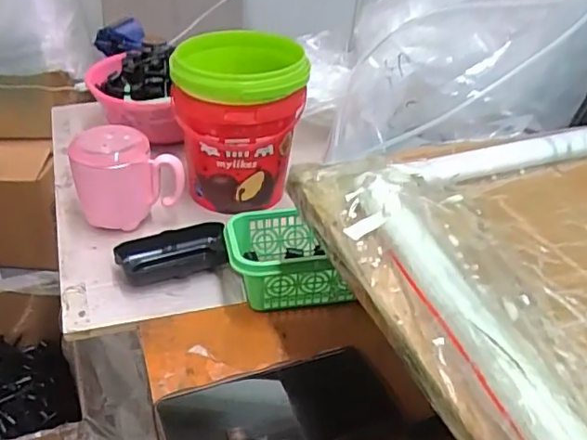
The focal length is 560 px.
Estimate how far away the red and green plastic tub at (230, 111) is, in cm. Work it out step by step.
Opposite edges: (238, 30), (238, 213)
True size ≈ 19.3 cm
Apparent size = 213 - 30 = 183 px
Depth = focal length · true size / apparent size = 560 · 19.3 / 183 = 59.1 cm
